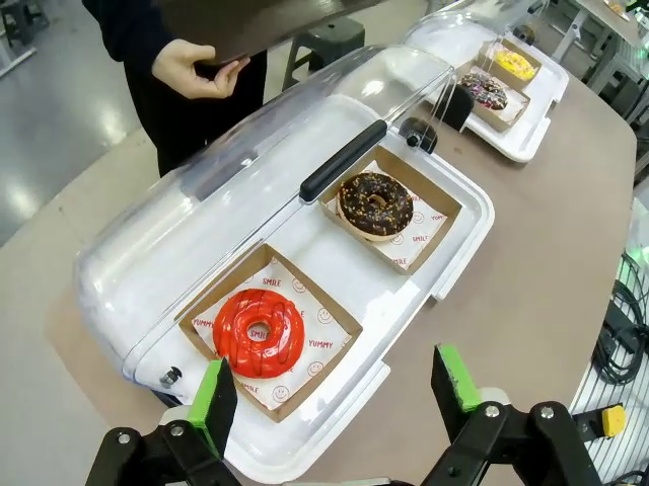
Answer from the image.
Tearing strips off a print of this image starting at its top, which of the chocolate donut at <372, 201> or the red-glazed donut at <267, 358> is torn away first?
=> the chocolate donut
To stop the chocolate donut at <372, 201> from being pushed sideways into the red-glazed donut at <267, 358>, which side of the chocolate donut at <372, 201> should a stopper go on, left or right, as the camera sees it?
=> left
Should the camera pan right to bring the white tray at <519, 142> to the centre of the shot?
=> yes
